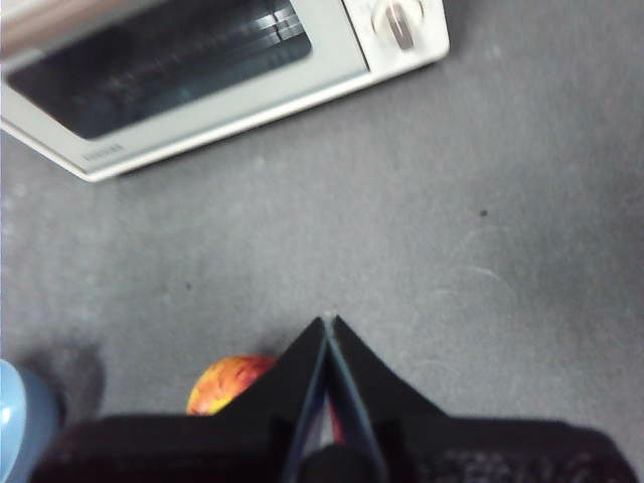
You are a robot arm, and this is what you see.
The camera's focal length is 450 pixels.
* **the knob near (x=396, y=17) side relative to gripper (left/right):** right
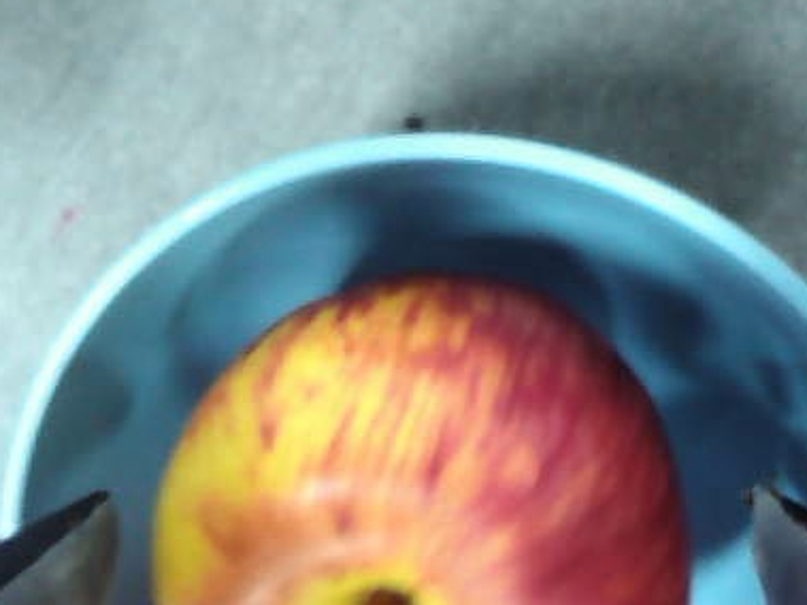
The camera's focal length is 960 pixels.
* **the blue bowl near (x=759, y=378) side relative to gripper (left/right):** right
